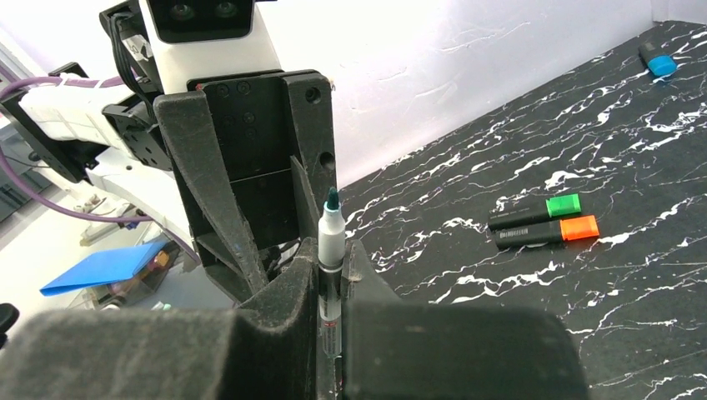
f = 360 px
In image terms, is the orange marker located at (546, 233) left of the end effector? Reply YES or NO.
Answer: NO.
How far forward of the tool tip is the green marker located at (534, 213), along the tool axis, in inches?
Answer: Roughly 7.4 inches.
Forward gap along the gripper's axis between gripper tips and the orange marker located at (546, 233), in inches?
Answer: Roughly 6.0 inches.
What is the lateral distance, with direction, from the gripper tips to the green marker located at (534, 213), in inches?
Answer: 9.1 inches to the right.
